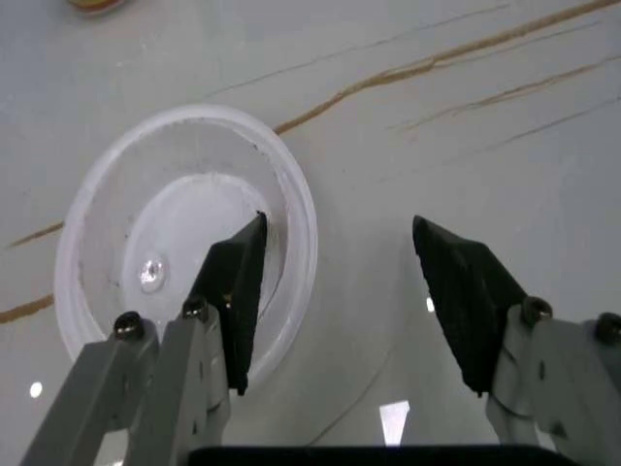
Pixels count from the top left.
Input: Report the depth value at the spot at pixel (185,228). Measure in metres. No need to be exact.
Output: 0.15
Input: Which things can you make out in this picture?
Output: A round whitish plastic container, two gripper fingers with dark pads, a shiny veined tabletop, and part of a small object at the top edge.
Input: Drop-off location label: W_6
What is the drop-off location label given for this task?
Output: The drop-off location label is W_6.
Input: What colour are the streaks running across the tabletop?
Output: Golden brown
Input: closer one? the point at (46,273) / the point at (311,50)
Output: point at (46,273)
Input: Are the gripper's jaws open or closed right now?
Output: Open
